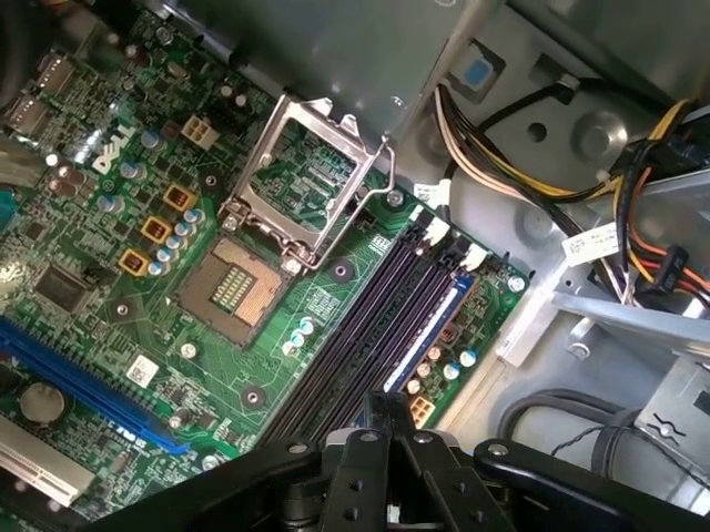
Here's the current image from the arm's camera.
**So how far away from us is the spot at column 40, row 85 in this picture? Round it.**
~8 in.

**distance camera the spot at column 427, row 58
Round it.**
~4 in.

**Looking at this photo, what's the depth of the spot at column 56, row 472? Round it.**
~8 in.

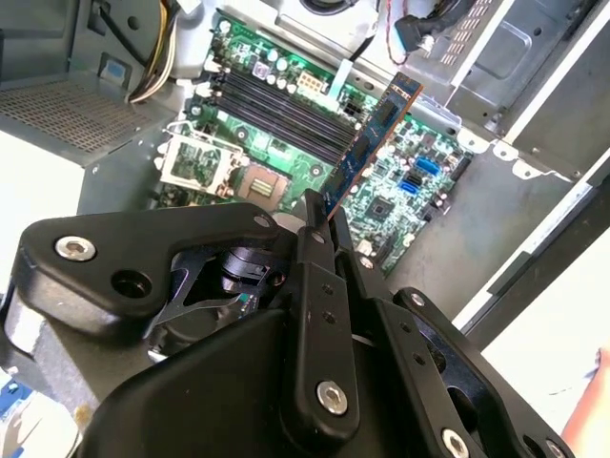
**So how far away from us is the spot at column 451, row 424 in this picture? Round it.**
~3 in.

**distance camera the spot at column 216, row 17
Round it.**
~12 in.

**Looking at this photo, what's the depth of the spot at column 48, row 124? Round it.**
~9 in.

